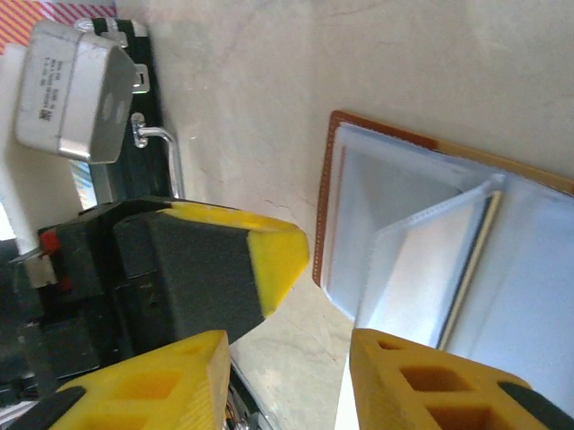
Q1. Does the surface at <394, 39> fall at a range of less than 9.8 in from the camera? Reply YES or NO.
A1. YES

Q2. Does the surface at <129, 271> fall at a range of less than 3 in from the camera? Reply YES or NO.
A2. NO

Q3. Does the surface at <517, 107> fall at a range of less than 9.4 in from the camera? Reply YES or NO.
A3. YES

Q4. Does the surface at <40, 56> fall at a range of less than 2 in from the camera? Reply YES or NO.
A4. NO

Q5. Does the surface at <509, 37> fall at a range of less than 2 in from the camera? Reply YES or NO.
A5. NO

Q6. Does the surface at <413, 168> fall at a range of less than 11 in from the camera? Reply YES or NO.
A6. YES

